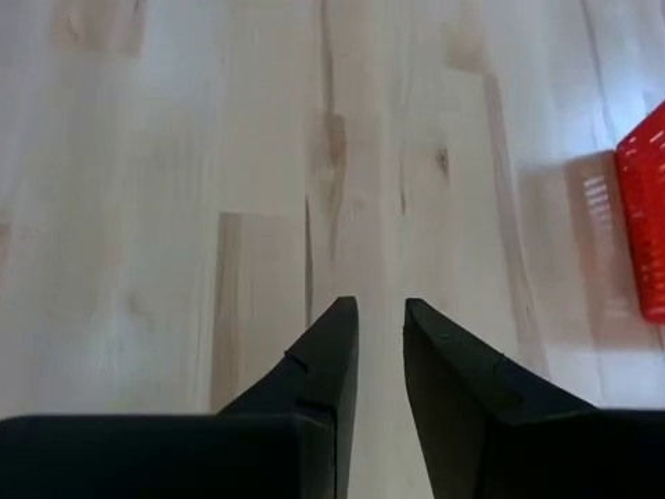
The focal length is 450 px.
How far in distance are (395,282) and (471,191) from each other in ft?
0.254

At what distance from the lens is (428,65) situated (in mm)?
285

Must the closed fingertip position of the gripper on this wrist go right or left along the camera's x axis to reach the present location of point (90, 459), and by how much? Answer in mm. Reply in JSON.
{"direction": "left", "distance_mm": 33}

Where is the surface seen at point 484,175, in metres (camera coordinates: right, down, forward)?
(0.093, -0.045, 0.274)

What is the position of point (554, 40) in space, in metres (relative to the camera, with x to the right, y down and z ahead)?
(0.163, -0.153, 0.324)

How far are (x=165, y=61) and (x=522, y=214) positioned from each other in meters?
0.221

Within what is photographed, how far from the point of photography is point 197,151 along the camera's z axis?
0.753 ft

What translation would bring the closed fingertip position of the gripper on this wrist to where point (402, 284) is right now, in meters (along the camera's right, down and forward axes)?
(0.024, 0.001, 0.132)

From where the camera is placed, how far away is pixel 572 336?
261 millimetres

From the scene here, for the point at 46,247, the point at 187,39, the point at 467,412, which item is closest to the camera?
the point at 467,412

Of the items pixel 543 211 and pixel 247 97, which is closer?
pixel 247 97

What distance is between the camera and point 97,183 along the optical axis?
0.698 feet

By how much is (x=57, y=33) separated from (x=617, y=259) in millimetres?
345

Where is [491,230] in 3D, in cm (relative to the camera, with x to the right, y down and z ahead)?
(9.4, -1.1, 26.5)

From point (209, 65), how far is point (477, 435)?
9.28 inches

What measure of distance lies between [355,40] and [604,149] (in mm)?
189

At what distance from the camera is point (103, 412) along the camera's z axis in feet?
0.621

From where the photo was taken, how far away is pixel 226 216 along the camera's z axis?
0.225 m

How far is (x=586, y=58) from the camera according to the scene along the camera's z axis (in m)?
0.328

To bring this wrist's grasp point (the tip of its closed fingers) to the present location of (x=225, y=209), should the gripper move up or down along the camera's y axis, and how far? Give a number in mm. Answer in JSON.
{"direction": "up", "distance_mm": 37}

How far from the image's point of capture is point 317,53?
265 millimetres

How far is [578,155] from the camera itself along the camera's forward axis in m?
0.300

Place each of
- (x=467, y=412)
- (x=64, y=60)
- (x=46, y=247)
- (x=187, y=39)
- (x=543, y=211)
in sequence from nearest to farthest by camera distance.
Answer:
(x=467, y=412), (x=46, y=247), (x=64, y=60), (x=187, y=39), (x=543, y=211)

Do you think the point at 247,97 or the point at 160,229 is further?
the point at 247,97

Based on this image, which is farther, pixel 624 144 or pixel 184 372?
pixel 624 144

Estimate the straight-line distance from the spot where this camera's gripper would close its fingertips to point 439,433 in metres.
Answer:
0.033

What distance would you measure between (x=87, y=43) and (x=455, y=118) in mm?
207
